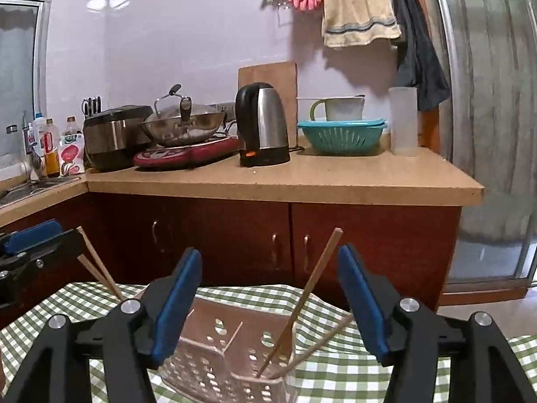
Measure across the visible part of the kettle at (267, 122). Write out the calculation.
Real span: about 13.6 cm
Opposite edges: (237, 126), (285, 121)
Span in the image = sqrt((285 - 237)^2 + (126 - 121)^2) = 48 px
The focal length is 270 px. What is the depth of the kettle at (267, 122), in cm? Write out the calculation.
Depth = focal length * real span / span in the image = 270 * 13.6 / 48 = 76.5 cm
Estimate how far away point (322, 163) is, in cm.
72.4
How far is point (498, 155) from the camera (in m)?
1.017
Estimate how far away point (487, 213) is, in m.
1.100
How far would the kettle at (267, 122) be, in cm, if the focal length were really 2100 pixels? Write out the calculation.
Depth = focal length * real span / span in the image = 2100 * 13.6 / 48 = 595.0 cm
